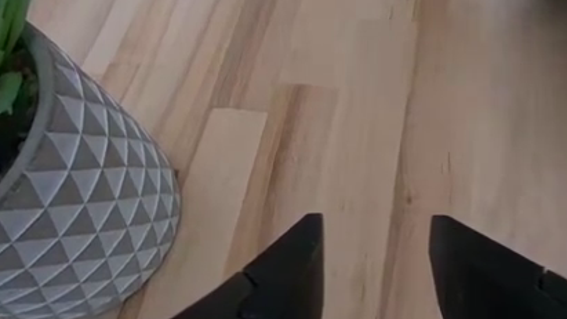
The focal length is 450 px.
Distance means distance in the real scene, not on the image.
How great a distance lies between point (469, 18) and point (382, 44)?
0.221 feet

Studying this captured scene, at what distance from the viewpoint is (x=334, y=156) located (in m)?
0.288

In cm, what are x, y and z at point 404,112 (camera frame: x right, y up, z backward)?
(8.1, 3.1, -29.1)

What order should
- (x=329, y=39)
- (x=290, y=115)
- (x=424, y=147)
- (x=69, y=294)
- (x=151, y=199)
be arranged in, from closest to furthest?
(x=69, y=294), (x=151, y=199), (x=424, y=147), (x=290, y=115), (x=329, y=39)

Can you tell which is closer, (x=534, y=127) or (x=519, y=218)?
(x=519, y=218)

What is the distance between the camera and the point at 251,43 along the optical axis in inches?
13.59

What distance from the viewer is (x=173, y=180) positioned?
0.292m

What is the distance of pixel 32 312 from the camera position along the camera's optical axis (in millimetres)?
233

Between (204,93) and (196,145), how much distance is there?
0.043 meters

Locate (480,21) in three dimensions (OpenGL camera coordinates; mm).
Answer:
(144, 101, -310)

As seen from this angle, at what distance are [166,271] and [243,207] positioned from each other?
59mm

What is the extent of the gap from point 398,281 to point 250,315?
7.98 inches

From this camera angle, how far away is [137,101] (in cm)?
34.3

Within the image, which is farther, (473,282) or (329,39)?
(329,39)

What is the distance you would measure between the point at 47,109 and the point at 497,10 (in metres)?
0.293

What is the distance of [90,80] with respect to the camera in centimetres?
23.0

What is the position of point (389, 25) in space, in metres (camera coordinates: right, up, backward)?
(0.080, 0.100, -0.326)

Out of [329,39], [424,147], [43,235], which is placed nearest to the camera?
[43,235]

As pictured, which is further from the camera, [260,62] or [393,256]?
[260,62]

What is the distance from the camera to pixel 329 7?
34.6 cm

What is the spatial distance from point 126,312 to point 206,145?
0.375 ft

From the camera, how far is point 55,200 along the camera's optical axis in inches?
7.64

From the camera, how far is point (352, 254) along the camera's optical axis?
25.8 centimetres
